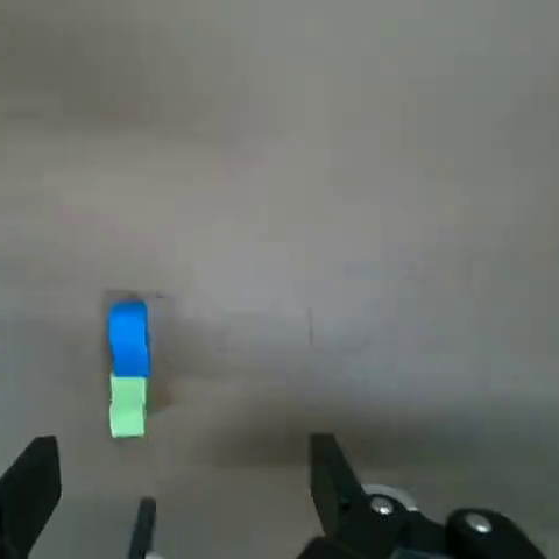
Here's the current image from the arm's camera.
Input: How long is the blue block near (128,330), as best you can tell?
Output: 1.7 inches.
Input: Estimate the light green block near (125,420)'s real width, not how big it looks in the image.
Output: 0.8 inches.
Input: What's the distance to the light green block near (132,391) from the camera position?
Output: 10.3 inches.
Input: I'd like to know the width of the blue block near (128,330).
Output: 0.9 inches.
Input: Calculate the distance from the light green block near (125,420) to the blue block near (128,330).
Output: 2.3 inches.
